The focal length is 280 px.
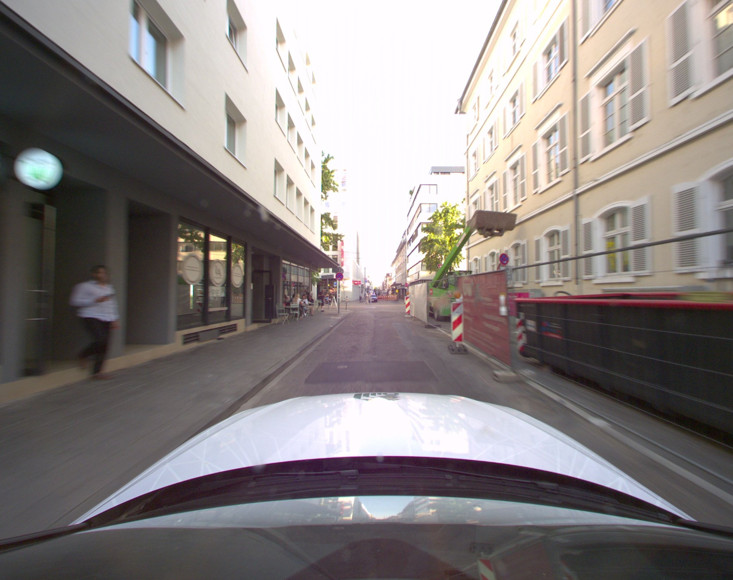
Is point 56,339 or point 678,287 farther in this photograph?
point 56,339

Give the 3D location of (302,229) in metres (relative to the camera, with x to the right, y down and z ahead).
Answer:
(-3.82, -3.57, 16.77)

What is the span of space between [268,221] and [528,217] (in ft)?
36.9

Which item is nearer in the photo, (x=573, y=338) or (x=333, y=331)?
(x=573, y=338)

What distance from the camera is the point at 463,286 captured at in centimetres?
763

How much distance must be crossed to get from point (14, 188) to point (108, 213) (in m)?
1.24

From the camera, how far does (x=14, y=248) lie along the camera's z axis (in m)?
3.69

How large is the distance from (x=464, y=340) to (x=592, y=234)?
5.36 meters

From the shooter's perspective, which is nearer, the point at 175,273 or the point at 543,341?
the point at 543,341

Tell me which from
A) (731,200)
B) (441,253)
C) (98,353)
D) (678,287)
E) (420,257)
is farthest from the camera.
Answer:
(420,257)

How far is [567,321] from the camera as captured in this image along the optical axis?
4.65 meters

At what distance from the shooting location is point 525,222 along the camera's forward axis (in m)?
12.8

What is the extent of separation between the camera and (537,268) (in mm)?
11828

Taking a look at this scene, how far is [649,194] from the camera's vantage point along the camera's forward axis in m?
6.91

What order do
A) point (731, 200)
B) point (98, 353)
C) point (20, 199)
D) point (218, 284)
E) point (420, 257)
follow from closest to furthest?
1. point (20, 199)
2. point (98, 353)
3. point (731, 200)
4. point (218, 284)
5. point (420, 257)

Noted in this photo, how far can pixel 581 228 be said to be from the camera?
9.20 metres

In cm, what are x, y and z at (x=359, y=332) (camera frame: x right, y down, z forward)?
(-27, 163, 1090)

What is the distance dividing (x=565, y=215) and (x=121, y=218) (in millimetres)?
12859

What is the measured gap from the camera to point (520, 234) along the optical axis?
43.4 ft

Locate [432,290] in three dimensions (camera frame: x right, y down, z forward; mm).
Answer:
(4371, 54, 18315)

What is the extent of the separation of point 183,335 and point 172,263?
1706 millimetres

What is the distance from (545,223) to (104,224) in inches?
536

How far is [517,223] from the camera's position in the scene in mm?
13500
